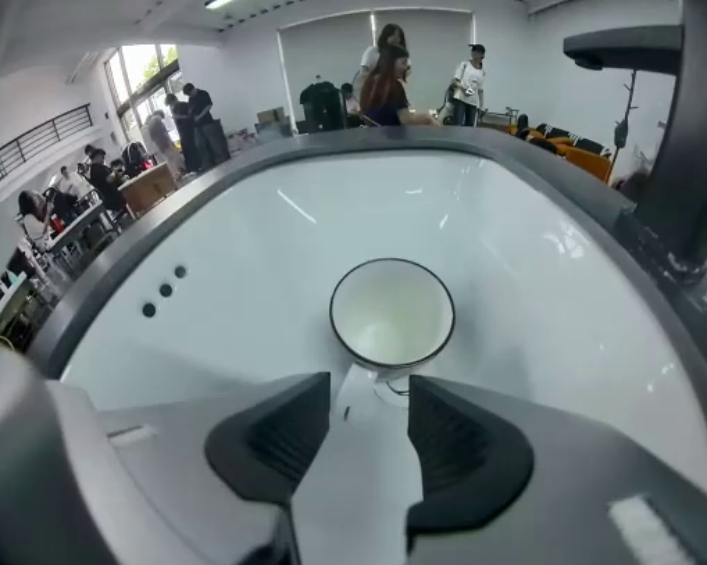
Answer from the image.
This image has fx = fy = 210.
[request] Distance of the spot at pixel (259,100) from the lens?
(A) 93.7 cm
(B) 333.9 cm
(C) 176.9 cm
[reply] (B) 333.9 cm
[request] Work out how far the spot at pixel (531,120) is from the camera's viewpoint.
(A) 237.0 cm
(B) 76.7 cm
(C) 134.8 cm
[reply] (A) 237.0 cm
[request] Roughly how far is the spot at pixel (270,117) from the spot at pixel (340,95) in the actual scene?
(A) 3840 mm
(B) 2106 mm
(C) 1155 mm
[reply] (B) 2106 mm
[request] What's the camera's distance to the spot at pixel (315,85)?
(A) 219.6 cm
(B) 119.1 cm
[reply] (A) 219.6 cm
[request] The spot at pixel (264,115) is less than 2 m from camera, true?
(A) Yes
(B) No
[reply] (B) No
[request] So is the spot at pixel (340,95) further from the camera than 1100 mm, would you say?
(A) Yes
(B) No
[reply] (A) Yes
